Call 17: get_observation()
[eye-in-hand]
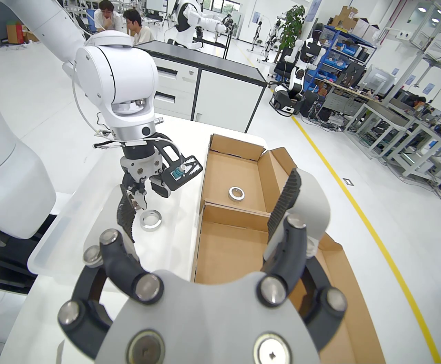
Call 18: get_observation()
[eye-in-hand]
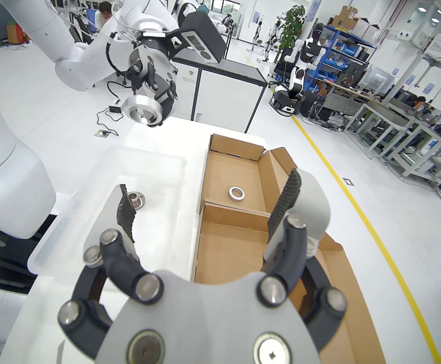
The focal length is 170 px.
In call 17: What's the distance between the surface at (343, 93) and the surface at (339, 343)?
15.2 feet
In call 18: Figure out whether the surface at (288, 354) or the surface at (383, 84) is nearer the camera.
The surface at (288, 354)
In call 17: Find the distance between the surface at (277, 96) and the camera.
11.2 feet
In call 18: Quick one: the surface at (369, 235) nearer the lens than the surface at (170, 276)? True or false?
False
